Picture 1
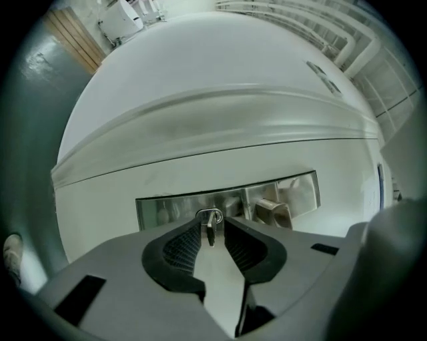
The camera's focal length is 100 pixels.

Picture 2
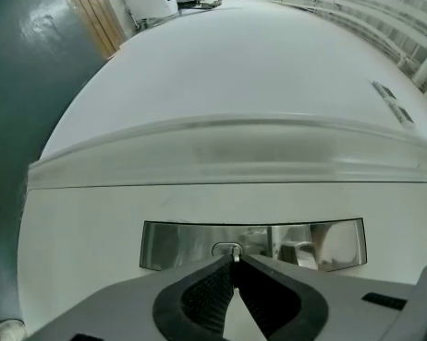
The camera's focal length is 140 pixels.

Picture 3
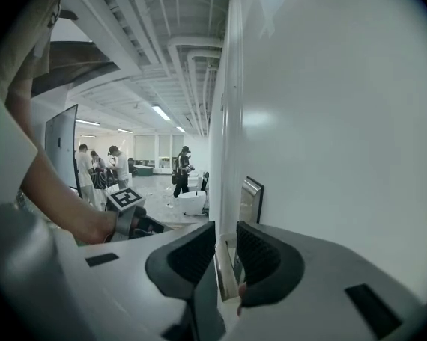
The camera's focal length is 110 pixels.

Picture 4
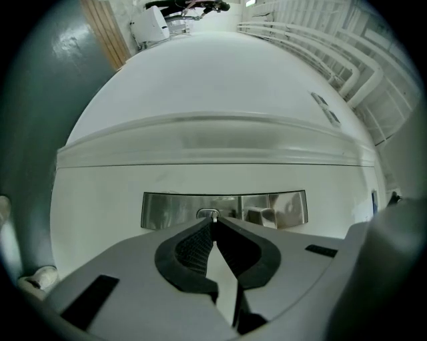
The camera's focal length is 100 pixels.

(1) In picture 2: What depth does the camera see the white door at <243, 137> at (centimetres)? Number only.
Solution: 20.6
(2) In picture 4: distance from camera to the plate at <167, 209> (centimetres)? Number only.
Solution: 16.1
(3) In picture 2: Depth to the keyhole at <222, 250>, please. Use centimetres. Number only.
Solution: 15.3
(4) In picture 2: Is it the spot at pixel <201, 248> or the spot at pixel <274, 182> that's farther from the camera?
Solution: spot at pixel <274, 182>
